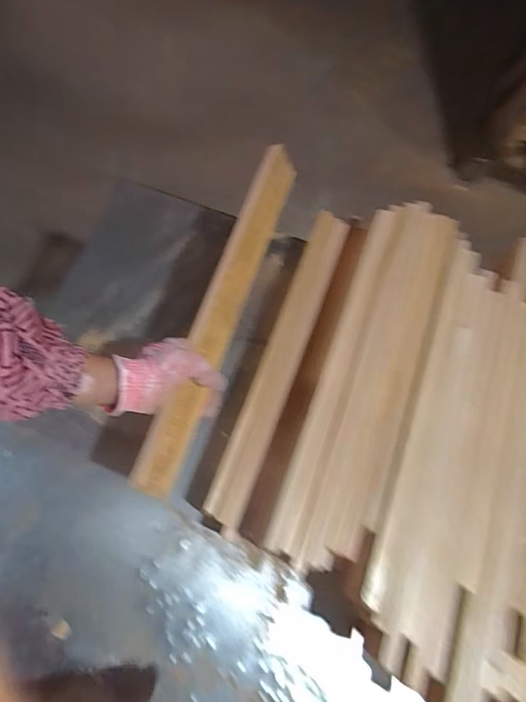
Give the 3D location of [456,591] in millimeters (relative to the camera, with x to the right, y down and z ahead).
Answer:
(199, 254, 490)

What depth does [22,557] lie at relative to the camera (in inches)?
20.46

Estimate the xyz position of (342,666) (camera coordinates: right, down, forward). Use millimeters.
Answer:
(91, 383, 548)

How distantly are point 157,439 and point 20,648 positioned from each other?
0.994 ft

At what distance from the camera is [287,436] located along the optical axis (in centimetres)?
55.9

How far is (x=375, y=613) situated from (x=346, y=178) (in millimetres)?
1589

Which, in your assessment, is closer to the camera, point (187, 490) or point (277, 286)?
point (187, 490)

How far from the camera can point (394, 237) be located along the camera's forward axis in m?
0.63

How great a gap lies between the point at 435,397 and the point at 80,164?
4.891 ft

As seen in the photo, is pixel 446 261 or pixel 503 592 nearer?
pixel 503 592

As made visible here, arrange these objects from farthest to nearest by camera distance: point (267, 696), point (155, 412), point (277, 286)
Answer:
point (277, 286) → point (267, 696) → point (155, 412)

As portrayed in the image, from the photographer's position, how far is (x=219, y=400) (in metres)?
0.55

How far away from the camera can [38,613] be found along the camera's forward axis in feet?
1.63

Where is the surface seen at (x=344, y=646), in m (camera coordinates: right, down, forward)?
(0.094, 0.365, 0.556)

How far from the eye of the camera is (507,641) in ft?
1.59

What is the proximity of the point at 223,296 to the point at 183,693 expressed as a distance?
0.47 metres

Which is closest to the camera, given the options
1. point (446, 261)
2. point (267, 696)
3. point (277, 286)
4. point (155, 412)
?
point (155, 412)

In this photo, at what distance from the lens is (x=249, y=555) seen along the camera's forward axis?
565mm

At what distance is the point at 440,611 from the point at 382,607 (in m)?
0.06

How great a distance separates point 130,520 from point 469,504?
16.31 inches

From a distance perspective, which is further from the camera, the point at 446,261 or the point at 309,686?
the point at 446,261

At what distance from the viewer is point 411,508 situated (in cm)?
51.1

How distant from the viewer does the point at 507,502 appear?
52.2cm
